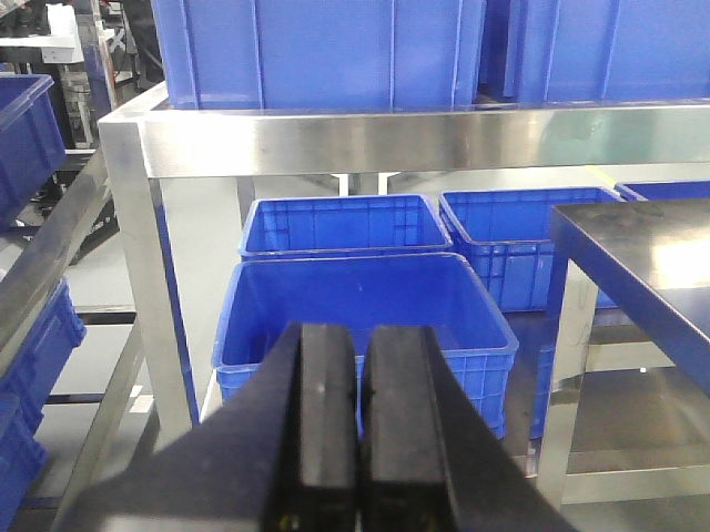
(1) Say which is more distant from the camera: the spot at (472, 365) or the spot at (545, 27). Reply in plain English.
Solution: Between the spot at (472, 365) and the spot at (545, 27), the one lying at greater depth is the spot at (472, 365).
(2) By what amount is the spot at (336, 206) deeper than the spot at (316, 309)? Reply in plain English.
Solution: The range offset of the spot at (336, 206) beyond the spot at (316, 309) is 0.289 m.
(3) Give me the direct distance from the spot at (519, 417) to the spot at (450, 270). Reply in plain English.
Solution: The segment joining the spot at (519, 417) and the spot at (450, 270) has a length of 0.280 m.
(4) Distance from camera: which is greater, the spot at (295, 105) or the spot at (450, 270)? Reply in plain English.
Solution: When the spot at (295, 105) and the spot at (450, 270) are compared by camera distance, the farther is the spot at (450, 270).
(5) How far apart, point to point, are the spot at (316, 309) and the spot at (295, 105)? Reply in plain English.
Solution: Going straight from the spot at (316, 309) to the spot at (295, 105) covers 0.531 m.
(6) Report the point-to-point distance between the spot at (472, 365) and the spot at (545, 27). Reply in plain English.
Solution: The spot at (472, 365) and the spot at (545, 27) sit about 0.434 m from each other.
